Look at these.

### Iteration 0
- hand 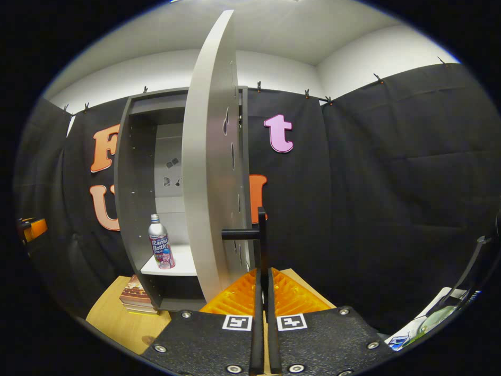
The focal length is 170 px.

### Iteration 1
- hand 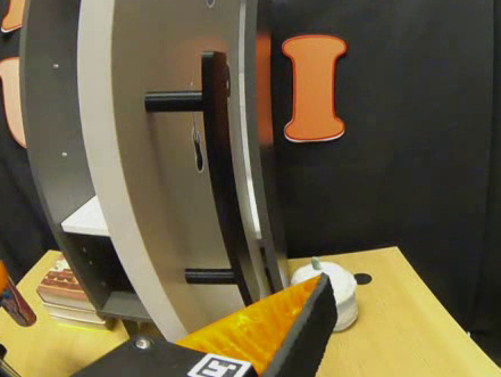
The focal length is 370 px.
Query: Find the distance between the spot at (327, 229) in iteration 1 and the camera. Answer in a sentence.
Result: From the lens, the spot at (327, 229) in iteration 1 is about 14.5 inches away.

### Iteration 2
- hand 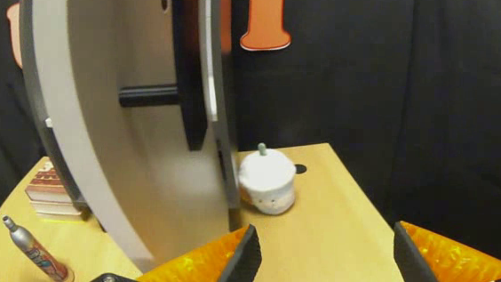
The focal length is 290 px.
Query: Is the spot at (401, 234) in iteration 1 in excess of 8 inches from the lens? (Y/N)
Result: Y
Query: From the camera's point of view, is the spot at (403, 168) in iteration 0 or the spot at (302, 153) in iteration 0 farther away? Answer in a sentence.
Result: Comparing the spot at (403, 168) in iteration 0 and the spot at (302, 153) in iteration 0, the more distant object is the spot at (302, 153) in iteration 0.

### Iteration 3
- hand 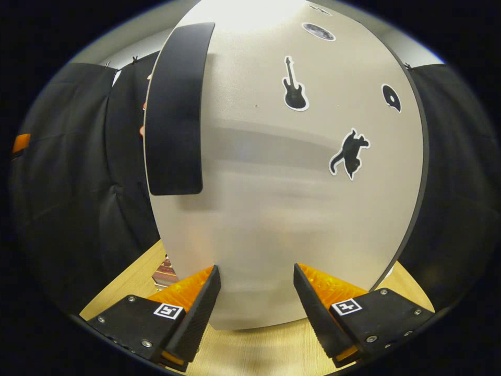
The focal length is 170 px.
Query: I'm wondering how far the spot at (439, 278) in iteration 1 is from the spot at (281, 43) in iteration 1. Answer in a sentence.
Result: The straight-line distance between the spot at (281, 43) in iteration 1 and the spot at (439, 278) in iteration 1 is 13.4 inches.
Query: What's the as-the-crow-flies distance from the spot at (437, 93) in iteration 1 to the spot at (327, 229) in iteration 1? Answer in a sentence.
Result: From the spot at (437, 93) in iteration 1 to the spot at (327, 229) in iteration 1 it is 7.6 inches.
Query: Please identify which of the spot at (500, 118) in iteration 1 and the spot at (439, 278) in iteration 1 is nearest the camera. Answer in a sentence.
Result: Of the spot at (500, 118) in iteration 1 and the spot at (439, 278) in iteration 1, the camera is closer to the spot at (500, 118) in iteration 1.
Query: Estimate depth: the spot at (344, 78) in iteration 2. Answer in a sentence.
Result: The camera is separated from the spot at (344, 78) in iteration 2 by 12.4 inches.
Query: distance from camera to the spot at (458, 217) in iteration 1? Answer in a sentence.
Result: The spot at (458, 217) in iteration 1 sits 13.5 inches from the camera.
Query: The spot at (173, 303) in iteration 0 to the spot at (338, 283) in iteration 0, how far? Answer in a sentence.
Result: The straight-line distance between the spot at (173, 303) in iteration 0 and the spot at (338, 283) in iteration 0 is 15.0 inches.
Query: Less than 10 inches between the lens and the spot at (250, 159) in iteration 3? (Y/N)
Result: Y
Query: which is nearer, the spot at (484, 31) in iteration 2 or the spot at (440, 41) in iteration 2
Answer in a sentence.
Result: Out of the spot at (484, 31) in iteration 2 and the spot at (440, 41) in iteration 2, closest to the camera is the spot at (484, 31) in iteration 2.
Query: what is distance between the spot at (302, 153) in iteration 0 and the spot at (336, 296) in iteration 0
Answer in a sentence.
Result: The distance from the spot at (302, 153) in iteration 0 to the spot at (336, 296) in iteration 0 is 16.8 inches.
